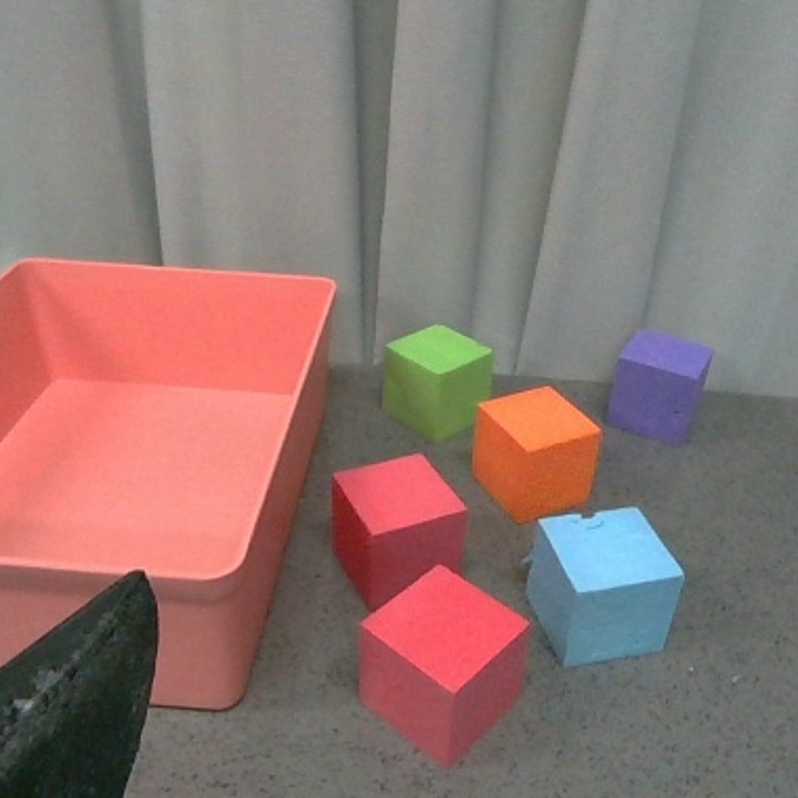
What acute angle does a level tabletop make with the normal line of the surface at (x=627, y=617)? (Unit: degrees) About 0°
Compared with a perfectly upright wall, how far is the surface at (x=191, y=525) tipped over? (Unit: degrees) About 89°
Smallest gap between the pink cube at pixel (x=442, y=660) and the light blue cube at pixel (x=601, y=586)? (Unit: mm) About 39mm
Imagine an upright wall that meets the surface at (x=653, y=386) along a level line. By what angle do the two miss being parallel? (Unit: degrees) About 4°
